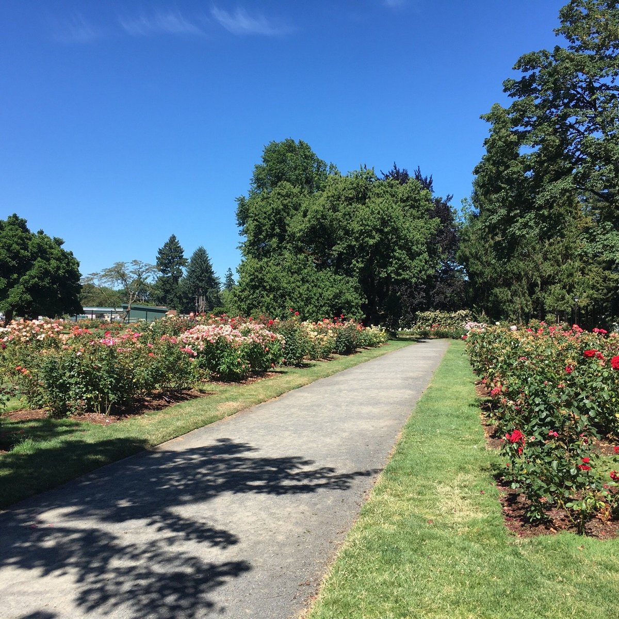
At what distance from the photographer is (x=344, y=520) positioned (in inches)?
159

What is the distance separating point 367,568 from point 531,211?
23790 mm

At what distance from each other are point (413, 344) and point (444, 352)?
610cm

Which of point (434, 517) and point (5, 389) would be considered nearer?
point (434, 517)

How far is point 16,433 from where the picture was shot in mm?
6270

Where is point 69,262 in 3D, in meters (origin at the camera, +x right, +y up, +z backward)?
(-23.79, 4.68, -45.66)

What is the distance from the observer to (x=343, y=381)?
12367 mm

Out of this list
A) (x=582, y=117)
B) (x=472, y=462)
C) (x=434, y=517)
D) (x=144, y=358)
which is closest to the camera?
(x=434, y=517)

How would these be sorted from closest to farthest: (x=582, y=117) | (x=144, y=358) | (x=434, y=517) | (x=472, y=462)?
(x=434, y=517)
(x=472, y=462)
(x=144, y=358)
(x=582, y=117)

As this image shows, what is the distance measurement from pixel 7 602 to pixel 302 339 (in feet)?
42.4

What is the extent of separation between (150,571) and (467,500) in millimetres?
2846

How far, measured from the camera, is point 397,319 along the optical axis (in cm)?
3484

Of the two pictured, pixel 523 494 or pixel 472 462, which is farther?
pixel 472 462

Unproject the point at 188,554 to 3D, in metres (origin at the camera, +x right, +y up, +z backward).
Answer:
(-0.90, -1.81, -3.41)

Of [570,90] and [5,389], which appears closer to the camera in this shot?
[5,389]

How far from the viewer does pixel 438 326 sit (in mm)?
38750

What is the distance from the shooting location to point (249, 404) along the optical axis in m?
9.04

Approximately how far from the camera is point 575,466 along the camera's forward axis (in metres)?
3.71

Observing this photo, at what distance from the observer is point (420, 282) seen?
38.5m

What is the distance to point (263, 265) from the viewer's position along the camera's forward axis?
28062 millimetres

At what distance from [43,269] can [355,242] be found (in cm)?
2961

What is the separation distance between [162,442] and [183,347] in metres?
4.03

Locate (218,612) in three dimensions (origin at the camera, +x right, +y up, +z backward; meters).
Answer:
(-0.54, -1.80, -2.75)
